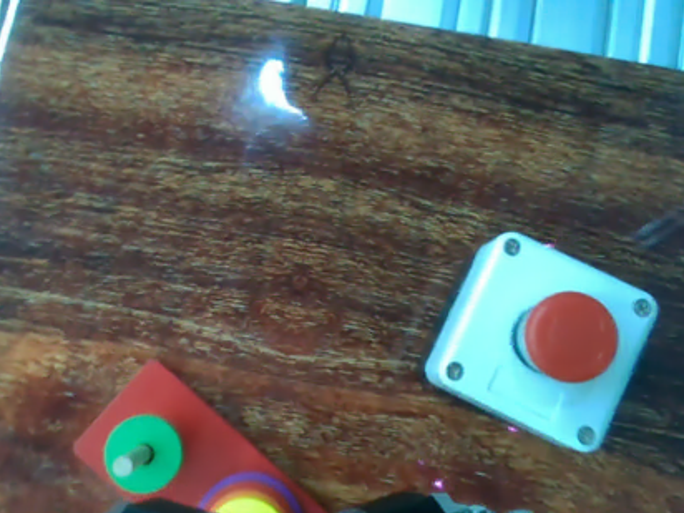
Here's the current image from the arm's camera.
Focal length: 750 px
Q1. When pixel columns are numbered from the right, which object has the smaller column index, the green disc seen at (143,430) or the tiny yellow disc seen at (246,512)?
1: the tiny yellow disc
2: the green disc
A1. 1

Q2. When handing tools across in bottom-to-top image order, which of the red push button seen at (571,326) or the green disc seen at (143,430) passes over first?
1: the red push button
2: the green disc
A2. 2

Q3. To keep the red push button seen at (571,326) from colliding with the tiny yellow disc seen at (246,512), which sideways direction in the image should it not be moved, left or right?
1: left
2: right
A3. 1

